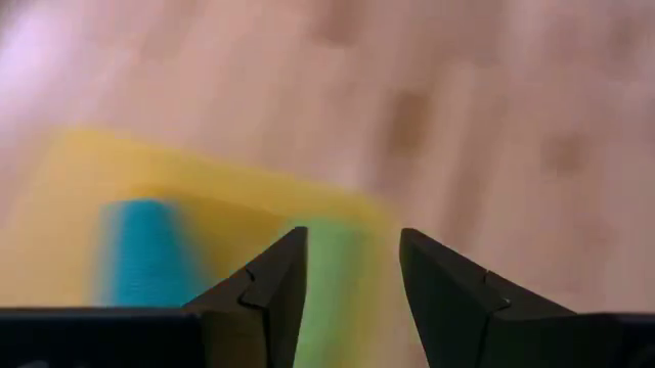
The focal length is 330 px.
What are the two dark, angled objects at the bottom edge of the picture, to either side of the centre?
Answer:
They are the black fingers of a gripper.
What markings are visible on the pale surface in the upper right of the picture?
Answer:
The surface has darker brown streaks and patches.
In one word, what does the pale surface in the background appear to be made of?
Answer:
Wood
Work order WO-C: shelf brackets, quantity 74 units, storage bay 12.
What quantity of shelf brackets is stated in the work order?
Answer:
74 units
Work out how far the point at column 381, row 101 is from the camera's viewpoint. [cm]
Answer:
approx. 25.5 centimeters
